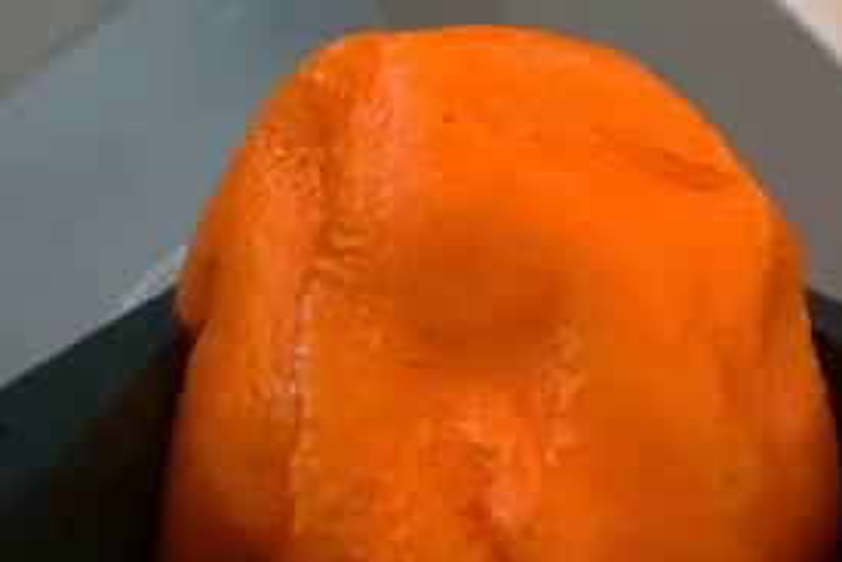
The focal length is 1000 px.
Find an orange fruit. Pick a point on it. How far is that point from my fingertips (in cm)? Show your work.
Where the fingertips would meet: pixel (494, 318), depth ≈ 11.0 cm
Orange fruit: pixel (505, 348), depth ≈ 7.7 cm
Ahead = object depth - fingertip depth = 7.7 - 11.0 = -3.3 cm
Right of the fingertips ≈ -0.2 cm
Down from the fingertips ≈ -0.3 cm
Distance = √(ahead² + right² + down²) = √((-3.3)² + (-0.2)² + (-0.3)²) = 3.3 cm
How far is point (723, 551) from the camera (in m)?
0.07
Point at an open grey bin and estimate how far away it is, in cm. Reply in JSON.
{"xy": [26, 13], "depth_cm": 18.4}
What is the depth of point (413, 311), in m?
0.08
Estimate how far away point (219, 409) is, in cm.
7.9
